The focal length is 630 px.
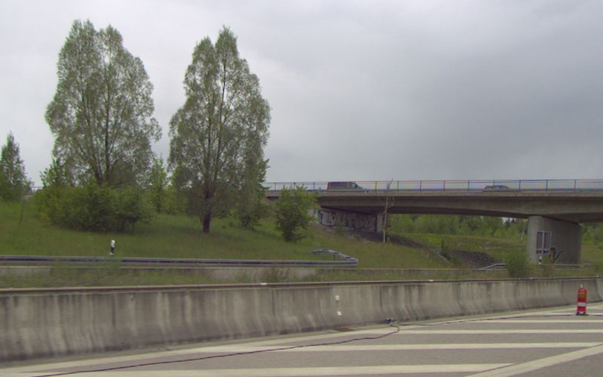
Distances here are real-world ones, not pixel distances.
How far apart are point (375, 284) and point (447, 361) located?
5364mm

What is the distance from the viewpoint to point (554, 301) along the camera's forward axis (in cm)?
2149

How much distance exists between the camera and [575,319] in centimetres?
1687

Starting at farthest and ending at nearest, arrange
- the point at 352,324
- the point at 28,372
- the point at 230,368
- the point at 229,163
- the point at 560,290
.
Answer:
1. the point at 229,163
2. the point at 560,290
3. the point at 352,324
4. the point at 230,368
5. the point at 28,372

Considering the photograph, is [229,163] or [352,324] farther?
[229,163]

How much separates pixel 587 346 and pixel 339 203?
66870 millimetres

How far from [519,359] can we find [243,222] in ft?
159

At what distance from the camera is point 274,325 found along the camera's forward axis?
37.6ft

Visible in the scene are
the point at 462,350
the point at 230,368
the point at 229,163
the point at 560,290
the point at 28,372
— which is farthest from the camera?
the point at 229,163

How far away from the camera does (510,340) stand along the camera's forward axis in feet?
39.5

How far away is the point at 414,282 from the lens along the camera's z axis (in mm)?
15897

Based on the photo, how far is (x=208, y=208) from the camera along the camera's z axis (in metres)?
44.5

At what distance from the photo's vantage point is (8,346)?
7557 mm

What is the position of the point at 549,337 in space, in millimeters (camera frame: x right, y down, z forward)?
(4762, 2810, 12771)

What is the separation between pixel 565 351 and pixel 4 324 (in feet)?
29.1

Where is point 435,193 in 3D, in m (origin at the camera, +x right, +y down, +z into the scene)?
(14.52, 0.71, 72.70)

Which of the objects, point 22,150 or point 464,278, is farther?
point 22,150

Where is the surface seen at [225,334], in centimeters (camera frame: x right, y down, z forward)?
(-129, 237, 1043)

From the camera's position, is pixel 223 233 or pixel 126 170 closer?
pixel 126 170

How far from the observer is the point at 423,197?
74861 mm

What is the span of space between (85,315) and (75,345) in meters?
0.46

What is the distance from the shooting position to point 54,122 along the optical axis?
42581mm

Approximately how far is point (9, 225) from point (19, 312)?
29.3 meters
